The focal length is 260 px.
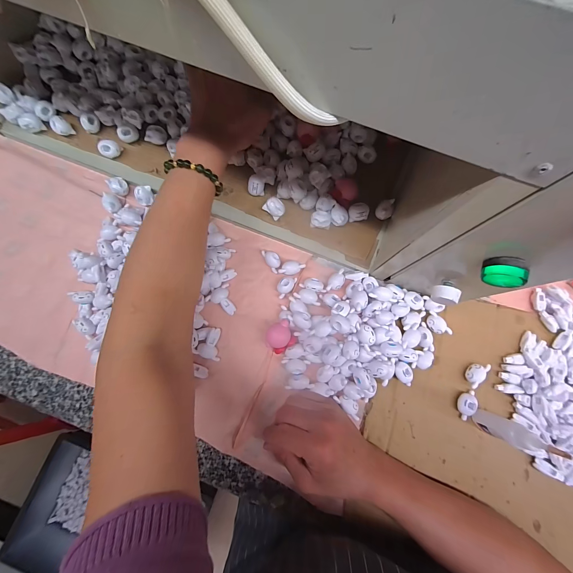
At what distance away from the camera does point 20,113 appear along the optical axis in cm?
35.6

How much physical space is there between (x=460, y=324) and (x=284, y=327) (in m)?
0.220

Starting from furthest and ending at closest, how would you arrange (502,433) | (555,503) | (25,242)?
1. (25,242)
2. (555,503)
3. (502,433)

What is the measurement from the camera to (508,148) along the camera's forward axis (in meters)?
0.115

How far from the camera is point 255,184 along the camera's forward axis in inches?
12.89

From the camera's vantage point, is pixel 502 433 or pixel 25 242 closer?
pixel 502 433

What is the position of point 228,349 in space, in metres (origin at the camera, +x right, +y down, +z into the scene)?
(-0.072, 0.078, 0.320)

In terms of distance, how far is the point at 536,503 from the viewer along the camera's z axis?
0.295 meters

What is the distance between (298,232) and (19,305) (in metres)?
0.358

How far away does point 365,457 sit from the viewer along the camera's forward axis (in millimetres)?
262

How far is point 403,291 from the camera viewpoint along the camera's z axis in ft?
1.059

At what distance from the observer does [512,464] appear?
301 millimetres

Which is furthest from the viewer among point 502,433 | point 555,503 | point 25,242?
point 25,242

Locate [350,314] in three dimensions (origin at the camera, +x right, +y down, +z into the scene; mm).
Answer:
(74, 32, 303)

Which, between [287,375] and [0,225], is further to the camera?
[0,225]

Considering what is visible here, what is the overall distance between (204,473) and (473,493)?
0.307m

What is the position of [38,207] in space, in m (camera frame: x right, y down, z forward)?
(-0.341, -0.109, 0.358)

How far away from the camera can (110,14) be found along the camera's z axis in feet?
0.427

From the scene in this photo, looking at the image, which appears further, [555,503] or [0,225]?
[0,225]

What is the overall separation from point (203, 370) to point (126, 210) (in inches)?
8.96

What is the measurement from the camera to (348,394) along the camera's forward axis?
0.297 m

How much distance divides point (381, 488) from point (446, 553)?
2.84 inches

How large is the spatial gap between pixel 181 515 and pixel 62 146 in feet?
1.538
